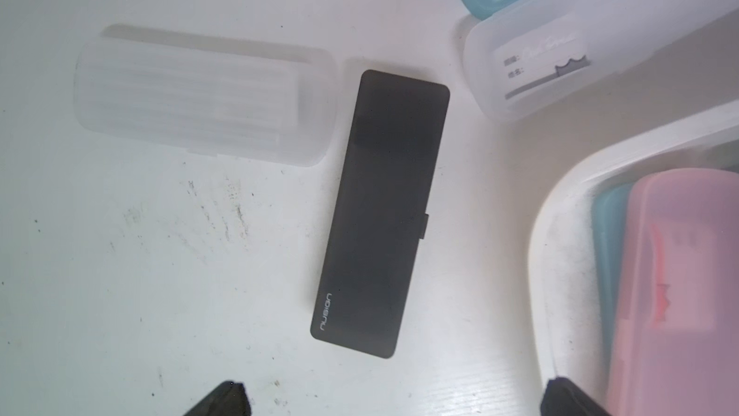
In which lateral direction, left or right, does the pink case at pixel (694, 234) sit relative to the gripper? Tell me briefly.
Relative to the end effector, the pink case at pixel (694, 234) falls on the right.
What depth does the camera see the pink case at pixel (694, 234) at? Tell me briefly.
The pink case at pixel (694, 234) is at a depth of 20.4 cm.
